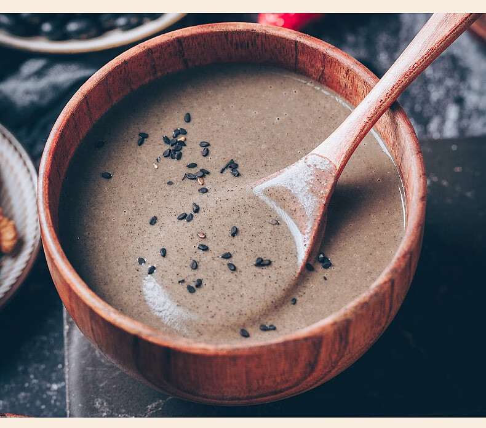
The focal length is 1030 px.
Grasp planning: width of the bowl rim near (200, 345)?
=> 119 mm.
Grasp planning: width of the wooden bowl near (238, 358)?
=> 118 mm.
